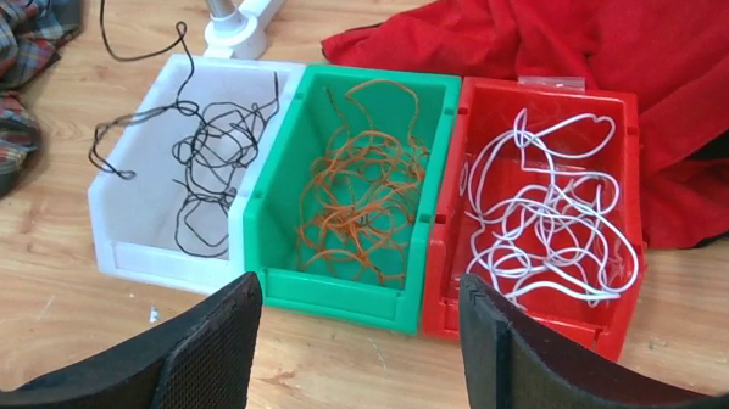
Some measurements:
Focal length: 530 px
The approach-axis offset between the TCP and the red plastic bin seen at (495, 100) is 9.0 inches.
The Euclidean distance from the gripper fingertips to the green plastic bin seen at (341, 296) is 7.7 inches.
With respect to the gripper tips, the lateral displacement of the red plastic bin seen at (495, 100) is 3.4 inches right.
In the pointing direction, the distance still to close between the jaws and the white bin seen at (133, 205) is 7.2 inches.
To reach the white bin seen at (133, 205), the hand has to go left.
